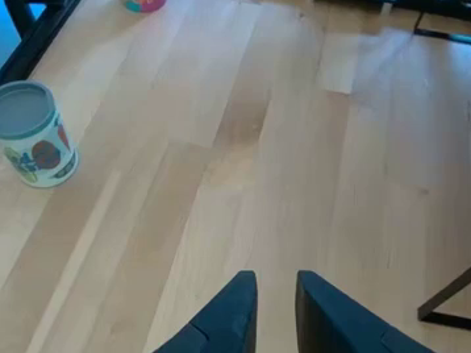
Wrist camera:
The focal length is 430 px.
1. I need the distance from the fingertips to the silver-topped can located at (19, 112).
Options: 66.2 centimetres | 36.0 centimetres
36.0 centimetres
